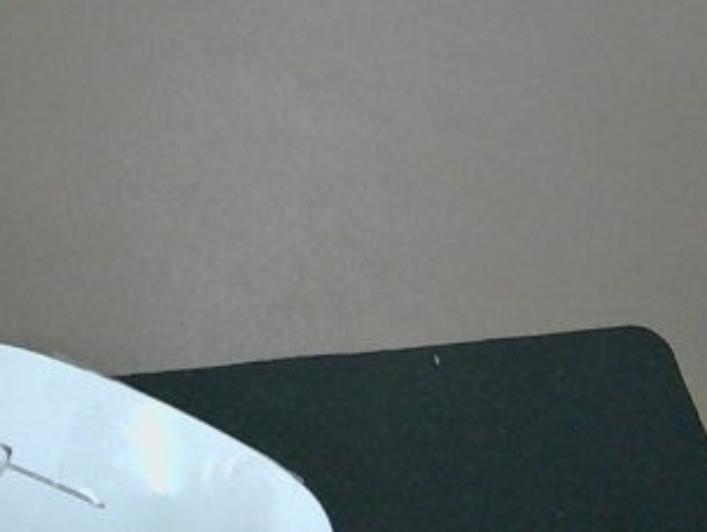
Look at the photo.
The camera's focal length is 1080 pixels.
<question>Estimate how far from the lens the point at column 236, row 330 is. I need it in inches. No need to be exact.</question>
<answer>About 11 inches from the camera.</answer>
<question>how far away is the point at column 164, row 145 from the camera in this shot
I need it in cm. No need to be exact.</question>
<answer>About 30 centimetres.</answer>
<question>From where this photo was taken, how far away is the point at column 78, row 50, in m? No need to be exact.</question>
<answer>Approximately 0.30 metres.</answer>
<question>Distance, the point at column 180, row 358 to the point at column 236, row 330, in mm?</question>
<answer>Around 17 millimetres, point to point.</answer>
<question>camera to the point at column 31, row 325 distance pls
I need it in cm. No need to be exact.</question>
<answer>The point at column 31, row 325 sits about 26 centimetres away.</answer>
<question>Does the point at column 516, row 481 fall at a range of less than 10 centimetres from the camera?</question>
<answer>no</answer>
